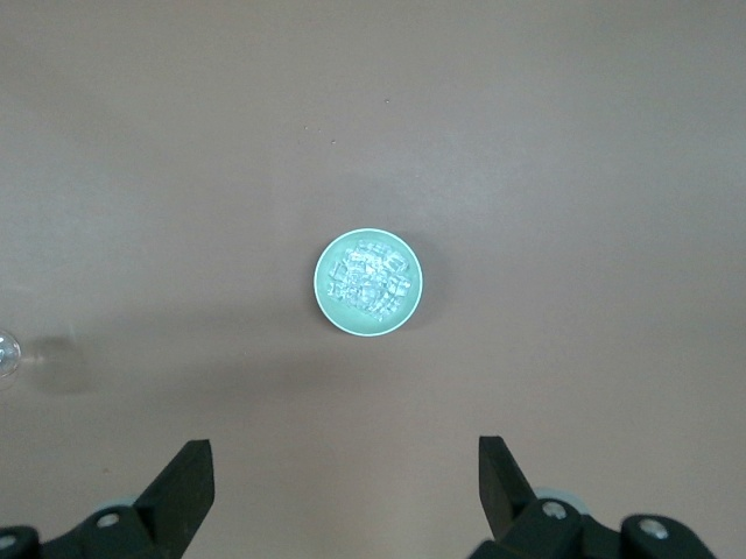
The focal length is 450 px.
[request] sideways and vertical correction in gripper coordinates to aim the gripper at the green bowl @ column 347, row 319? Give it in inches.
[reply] 0.8 in to the left, then 1.5 in down
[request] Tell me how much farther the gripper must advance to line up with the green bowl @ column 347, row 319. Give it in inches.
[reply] Approx. 16.6 in
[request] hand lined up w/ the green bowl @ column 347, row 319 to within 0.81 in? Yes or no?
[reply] No
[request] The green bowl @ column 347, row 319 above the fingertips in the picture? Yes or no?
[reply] Yes
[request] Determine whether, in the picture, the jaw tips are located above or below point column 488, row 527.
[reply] Above
